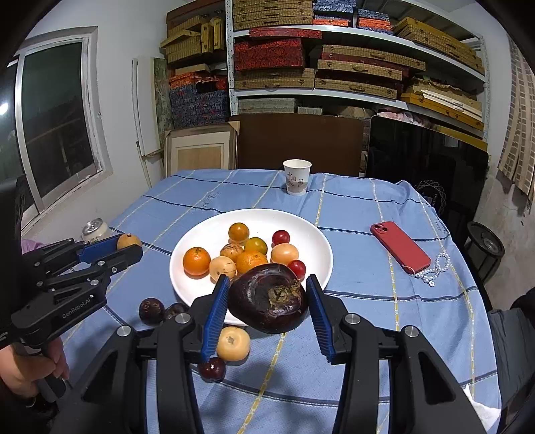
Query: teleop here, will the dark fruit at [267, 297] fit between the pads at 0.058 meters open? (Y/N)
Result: Y
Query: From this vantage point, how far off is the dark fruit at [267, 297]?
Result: Around 102 millimeters.
